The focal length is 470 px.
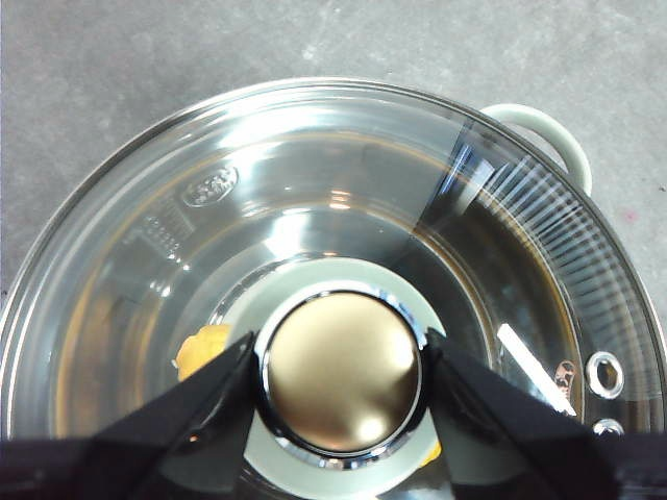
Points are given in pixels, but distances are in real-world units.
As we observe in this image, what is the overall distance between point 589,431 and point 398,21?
0.37 m

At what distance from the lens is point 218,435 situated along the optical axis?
112mm

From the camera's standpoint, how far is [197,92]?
35.1cm

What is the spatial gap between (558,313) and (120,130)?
1.003 ft

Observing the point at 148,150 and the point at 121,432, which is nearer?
the point at 121,432

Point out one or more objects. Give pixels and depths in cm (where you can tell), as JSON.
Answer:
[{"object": "yellow corn", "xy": [200, 349], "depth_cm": 21.1}, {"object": "glass", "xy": [314, 188]}]

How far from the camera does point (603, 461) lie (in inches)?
2.55

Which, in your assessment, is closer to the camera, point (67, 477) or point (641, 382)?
point (67, 477)

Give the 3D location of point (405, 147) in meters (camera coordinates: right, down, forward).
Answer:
(0.028, -0.045, 0.207)

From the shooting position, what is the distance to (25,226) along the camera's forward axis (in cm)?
31.9

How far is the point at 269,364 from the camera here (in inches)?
4.96

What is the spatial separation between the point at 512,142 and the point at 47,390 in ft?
0.68

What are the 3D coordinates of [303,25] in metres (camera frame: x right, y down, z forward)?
(-0.029, -0.177, 0.372)

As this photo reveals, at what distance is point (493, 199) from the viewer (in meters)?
0.21

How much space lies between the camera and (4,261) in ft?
1.02

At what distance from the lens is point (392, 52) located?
14.63 inches

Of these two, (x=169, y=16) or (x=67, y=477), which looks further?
(x=169, y=16)

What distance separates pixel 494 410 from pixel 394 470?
6.0 cm
